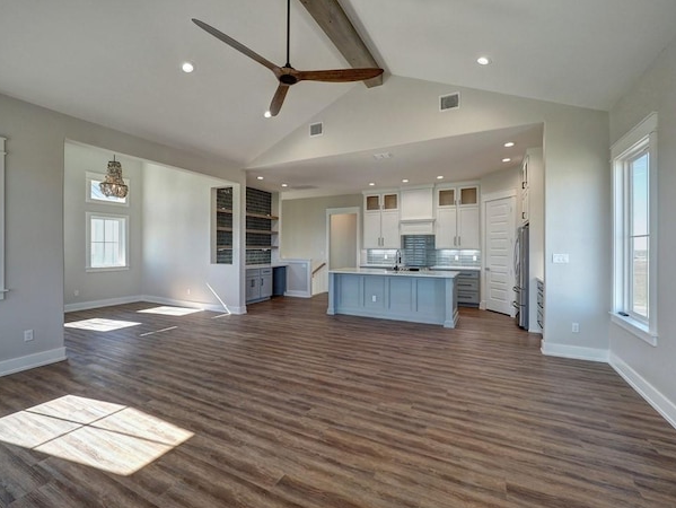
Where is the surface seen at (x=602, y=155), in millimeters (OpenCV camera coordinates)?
(3046, -1142, 3726)

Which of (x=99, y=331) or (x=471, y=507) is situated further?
(x=99, y=331)

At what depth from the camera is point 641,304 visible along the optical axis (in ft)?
10.8

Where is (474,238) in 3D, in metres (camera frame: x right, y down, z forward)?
(3.09, -0.35, 7.34)

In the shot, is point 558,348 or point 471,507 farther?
point 558,348

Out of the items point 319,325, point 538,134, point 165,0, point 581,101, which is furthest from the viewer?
point 319,325

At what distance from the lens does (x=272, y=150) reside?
19.4 ft

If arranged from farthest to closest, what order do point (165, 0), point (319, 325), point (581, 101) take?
point (319, 325), point (581, 101), point (165, 0)

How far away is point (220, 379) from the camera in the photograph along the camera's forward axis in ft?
10.8

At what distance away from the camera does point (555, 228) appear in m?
3.93

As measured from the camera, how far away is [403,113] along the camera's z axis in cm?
469

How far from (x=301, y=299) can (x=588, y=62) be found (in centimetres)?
698

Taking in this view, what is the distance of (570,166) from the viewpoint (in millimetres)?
3860

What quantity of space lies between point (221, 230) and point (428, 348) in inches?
189

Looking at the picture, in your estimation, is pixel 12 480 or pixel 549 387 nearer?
pixel 12 480

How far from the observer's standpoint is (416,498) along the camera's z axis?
1728 mm

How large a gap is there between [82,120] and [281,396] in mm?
4089

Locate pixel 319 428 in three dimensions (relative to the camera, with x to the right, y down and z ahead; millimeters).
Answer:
(-132, 1271, 2390)

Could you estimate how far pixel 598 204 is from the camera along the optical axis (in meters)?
3.76

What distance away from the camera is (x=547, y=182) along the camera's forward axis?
3943 mm

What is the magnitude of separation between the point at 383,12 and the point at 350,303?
465cm

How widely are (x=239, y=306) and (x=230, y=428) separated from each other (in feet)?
14.0

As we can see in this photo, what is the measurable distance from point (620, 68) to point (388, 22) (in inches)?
87.3
